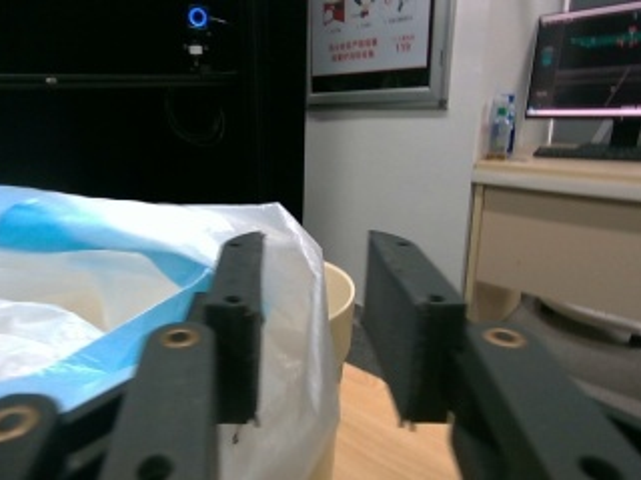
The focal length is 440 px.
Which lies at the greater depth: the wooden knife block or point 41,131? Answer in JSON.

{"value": null}

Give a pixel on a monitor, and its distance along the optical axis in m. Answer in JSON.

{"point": [615, 69], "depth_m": 1.48}

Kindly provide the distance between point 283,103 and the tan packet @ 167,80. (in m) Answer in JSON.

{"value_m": null}

